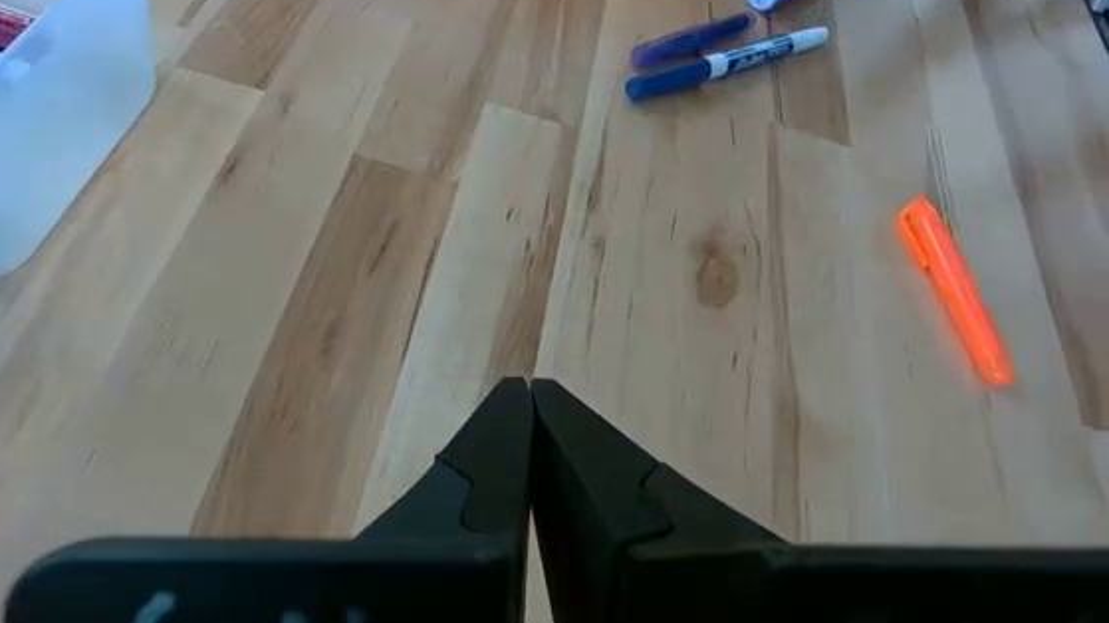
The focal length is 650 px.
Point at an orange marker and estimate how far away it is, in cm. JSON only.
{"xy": [921, 227], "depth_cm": 28.0}
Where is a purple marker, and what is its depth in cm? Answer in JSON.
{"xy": [683, 44], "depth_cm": 32.0}
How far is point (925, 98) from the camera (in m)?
0.34
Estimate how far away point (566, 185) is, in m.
0.27
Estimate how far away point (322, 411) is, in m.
0.20
